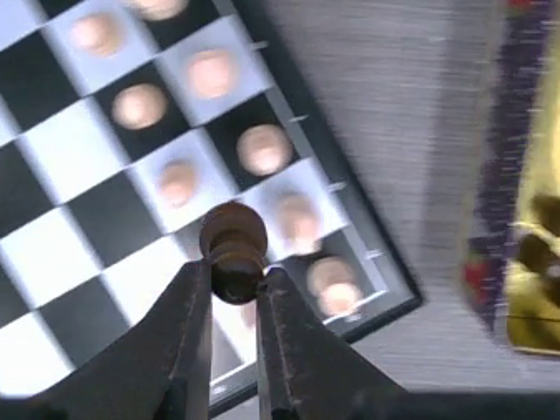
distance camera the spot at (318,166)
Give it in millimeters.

around 286 millimetres

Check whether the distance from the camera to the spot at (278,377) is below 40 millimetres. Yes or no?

no

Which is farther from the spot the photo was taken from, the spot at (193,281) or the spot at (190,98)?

the spot at (190,98)

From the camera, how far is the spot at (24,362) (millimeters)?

around 293 millimetres

